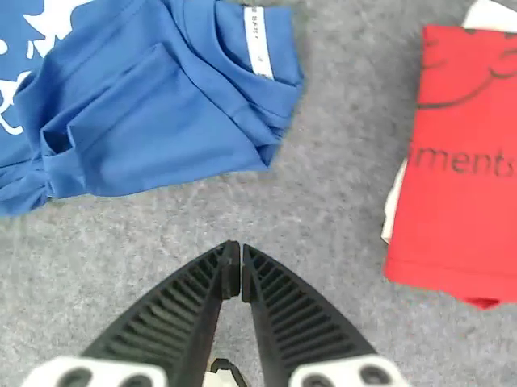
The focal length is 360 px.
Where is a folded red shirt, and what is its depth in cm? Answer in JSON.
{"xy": [460, 161], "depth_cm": 22.4}
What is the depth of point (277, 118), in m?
0.23
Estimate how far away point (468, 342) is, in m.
0.29
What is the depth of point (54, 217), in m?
0.25
